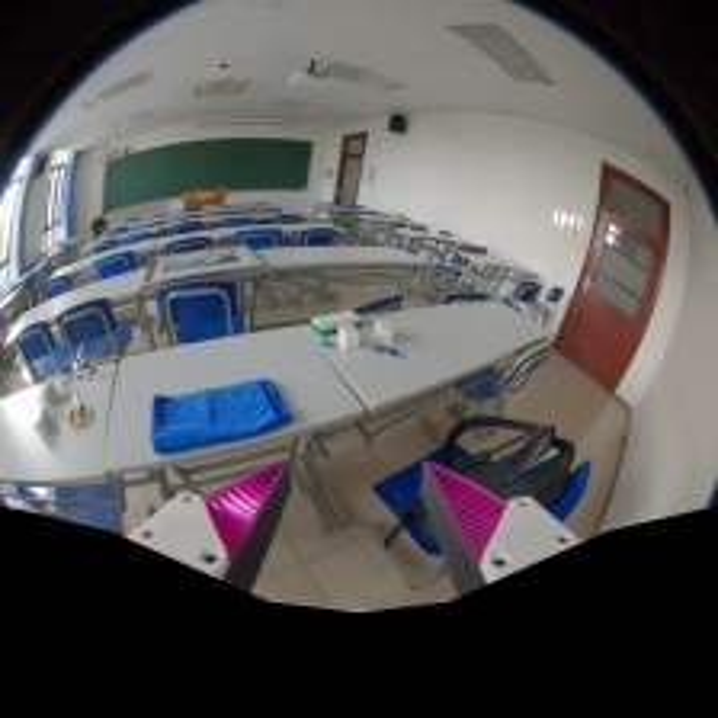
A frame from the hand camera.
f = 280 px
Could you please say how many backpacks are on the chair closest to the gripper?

One backpack.

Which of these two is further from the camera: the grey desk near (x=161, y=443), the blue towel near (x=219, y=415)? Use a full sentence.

For the grey desk near (x=161, y=443) versus the blue towel near (x=219, y=415), the deeper object is the blue towel.

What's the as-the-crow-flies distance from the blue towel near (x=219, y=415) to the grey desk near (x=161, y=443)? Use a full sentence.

The vector from the blue towel near (x=219, y=415) to the grey desk near (x=161, y=443) has a length of 0.143 m.

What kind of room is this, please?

A classroom.

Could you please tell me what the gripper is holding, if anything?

Nothing; it's empty.

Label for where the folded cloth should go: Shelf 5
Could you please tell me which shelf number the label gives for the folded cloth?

The label gives shelf 5 for the folded cloth.

